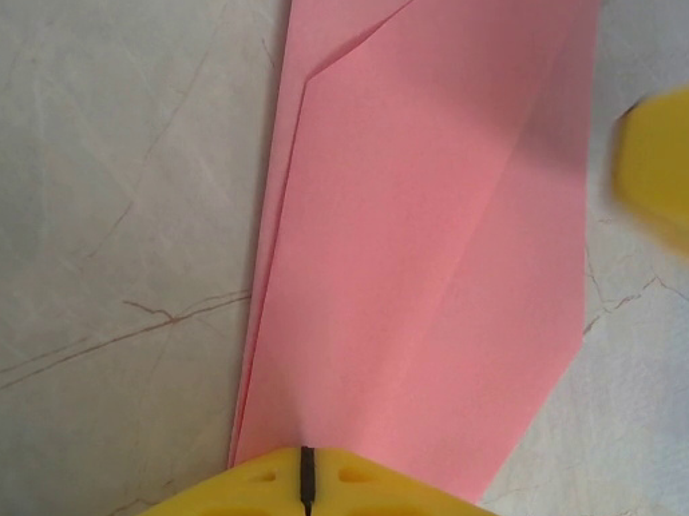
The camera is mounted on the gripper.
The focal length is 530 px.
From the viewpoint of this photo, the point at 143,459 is 74 mm away.
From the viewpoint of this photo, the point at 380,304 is 101 mm away.
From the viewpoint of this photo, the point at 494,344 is 127 mm away.
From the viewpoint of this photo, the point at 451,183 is 111 mm away.
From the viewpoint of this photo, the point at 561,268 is 143 mm away.
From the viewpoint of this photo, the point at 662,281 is 188 mm away.
